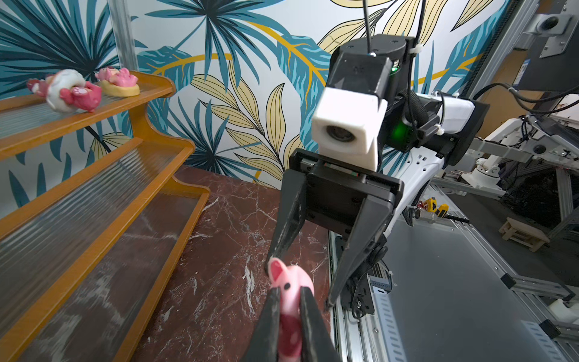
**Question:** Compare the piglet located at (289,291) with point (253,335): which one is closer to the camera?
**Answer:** Looks like point (253,335).

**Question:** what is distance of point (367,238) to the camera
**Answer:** About 146 millimetres.

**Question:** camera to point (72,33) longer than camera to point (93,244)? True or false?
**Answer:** true

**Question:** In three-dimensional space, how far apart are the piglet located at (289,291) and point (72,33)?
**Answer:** Estimated: 779 millimetres.

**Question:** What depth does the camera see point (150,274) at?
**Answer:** It's roughly 412 millimetres from the lens.

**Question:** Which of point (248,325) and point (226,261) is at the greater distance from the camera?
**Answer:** Point (226,261) sits farther back.

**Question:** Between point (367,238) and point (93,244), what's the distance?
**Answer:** About 346 millimetres apart.

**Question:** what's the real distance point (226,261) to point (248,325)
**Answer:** That's roughly 143 millimetres.

